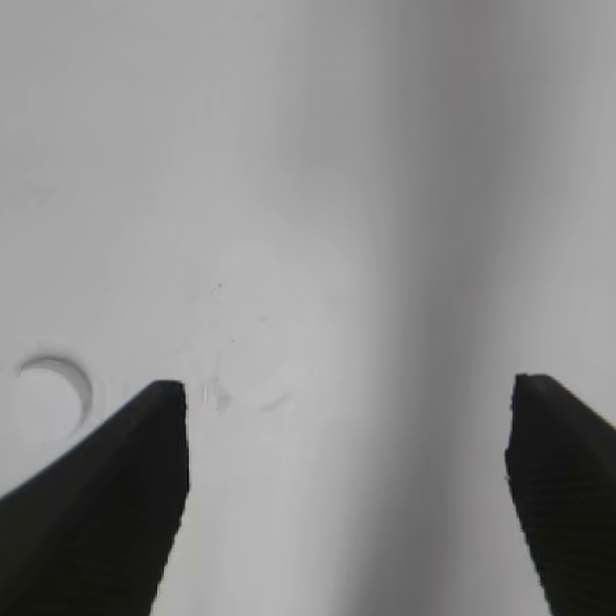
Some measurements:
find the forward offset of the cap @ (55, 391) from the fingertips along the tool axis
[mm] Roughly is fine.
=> 171
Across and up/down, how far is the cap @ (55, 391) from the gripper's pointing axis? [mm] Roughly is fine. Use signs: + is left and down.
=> (+142, +102)
